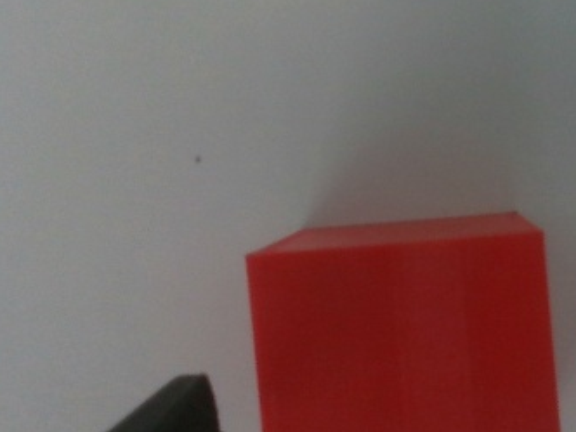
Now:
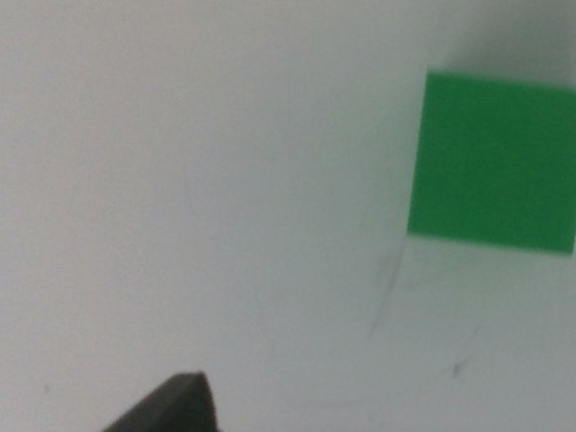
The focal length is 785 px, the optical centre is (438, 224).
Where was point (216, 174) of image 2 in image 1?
out of view
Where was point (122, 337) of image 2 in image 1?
out of view
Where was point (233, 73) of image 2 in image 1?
out of view
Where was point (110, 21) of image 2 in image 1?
out of view
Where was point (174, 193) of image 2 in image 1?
out of view
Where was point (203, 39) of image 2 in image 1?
out of view
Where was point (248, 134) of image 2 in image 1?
out of view
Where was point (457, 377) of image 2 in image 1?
out of view
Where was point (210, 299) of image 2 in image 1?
out of view
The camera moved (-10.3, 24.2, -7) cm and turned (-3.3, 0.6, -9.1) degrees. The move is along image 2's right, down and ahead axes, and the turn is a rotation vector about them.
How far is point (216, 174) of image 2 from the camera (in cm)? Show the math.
Match in image 1: out of view, so can't triangulate
Depth: about 27.6 cm
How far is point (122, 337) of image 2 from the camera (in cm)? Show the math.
Match in image 1: out of view, so can't triangulate
Depth: about 28.2 cm
